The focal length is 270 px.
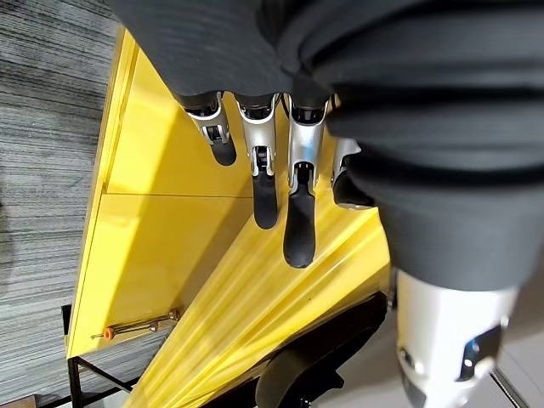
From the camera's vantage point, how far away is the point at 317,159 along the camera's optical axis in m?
0.125

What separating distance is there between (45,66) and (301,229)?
685mm

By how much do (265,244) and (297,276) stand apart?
0.084 ft

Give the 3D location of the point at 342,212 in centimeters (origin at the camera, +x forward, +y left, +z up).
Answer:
(12.0, -2.9, 0.3)

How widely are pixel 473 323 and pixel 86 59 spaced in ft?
2.422

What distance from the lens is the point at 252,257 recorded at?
0.500 ft

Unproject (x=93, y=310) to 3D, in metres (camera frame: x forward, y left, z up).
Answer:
(0.786, 0.543, -0.269)

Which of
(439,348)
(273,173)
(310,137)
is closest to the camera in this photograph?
(439,348)

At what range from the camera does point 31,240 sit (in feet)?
2.574

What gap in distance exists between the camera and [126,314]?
0.907 m

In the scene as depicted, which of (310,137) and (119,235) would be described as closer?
(310,137)

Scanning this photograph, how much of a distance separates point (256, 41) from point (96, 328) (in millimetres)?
1099

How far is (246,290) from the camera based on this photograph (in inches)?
6.16

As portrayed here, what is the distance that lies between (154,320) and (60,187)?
1.997 feet

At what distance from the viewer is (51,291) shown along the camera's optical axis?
98.0 cm

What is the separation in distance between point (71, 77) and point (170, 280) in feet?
1.914

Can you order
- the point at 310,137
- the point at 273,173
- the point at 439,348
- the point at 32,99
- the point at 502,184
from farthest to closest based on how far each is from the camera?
the point at 32,99 > the point at 273,173 > the point at 310,137 > the point at 439,348 > the point at 502,184

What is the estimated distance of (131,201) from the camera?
528 millimetres

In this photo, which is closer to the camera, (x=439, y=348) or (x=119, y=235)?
(x=439, y=348)

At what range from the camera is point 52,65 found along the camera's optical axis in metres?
0.522

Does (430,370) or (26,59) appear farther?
(26,59)

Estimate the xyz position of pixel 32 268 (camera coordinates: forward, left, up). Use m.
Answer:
(0.862, 0.794, -0.159)

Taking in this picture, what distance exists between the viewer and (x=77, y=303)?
71.3 centimetres
